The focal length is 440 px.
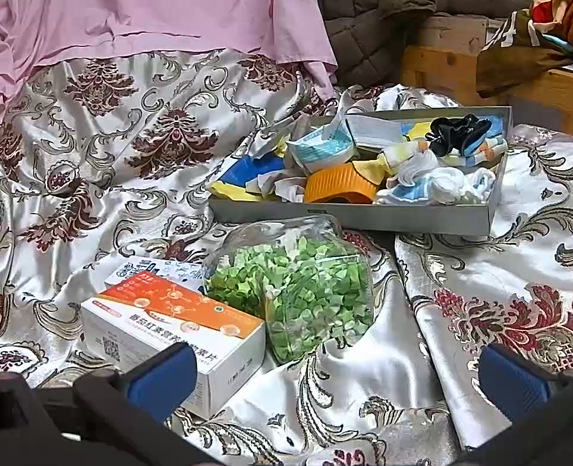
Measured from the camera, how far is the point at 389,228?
17.46 inches

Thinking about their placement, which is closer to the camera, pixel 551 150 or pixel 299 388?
pixel 299 388

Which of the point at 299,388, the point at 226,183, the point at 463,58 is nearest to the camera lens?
the point at 299,388

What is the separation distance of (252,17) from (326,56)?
1.075 ft

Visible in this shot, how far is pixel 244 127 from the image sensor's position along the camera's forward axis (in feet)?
2.602

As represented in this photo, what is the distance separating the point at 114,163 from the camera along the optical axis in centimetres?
68.1

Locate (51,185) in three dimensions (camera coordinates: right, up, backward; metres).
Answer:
(-0.379, 0.076, -0.634)

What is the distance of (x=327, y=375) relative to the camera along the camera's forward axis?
11.74 inches

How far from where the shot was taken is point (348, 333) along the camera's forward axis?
33.3 cm

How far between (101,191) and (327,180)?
1.213 ft

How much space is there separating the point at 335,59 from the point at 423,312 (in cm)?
76.5

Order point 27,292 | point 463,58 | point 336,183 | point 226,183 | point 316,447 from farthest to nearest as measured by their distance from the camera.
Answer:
1. point 463,58
2. point 226,183
3. point 336,183
4. point 27,292
5. point 316,447

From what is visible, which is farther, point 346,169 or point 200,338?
point 346,169

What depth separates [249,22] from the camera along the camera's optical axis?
1120 mm

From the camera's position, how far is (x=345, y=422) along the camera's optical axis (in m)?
0.265

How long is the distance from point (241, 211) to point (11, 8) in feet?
3.441

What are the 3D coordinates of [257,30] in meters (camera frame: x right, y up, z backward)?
(-0.089, 0.548, -1.109)

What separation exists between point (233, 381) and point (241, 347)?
2.5cm

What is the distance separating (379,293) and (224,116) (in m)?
0.536

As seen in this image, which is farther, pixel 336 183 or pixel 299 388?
pixel 336 183

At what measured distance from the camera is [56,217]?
490mm

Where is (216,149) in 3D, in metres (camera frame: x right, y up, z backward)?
(-0.125, 0.148, -0.767)

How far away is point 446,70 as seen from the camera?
76.8 cm
